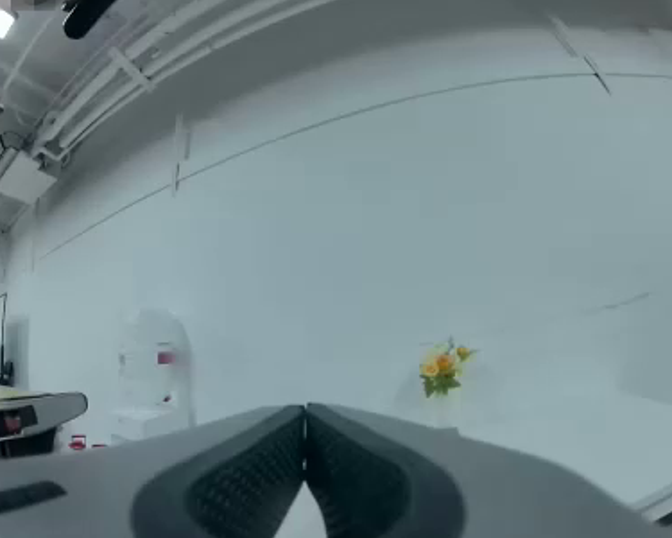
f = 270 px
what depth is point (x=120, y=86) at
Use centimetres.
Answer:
121.6 centimetres
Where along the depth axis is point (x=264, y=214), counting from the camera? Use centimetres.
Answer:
116.4 centimetres
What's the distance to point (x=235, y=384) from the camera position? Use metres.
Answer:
1.009 metres
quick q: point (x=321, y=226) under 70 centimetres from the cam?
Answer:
No
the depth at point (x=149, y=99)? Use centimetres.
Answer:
174.5 centimetres
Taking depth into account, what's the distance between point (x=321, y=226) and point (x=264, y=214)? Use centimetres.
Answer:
28.3 centimetres
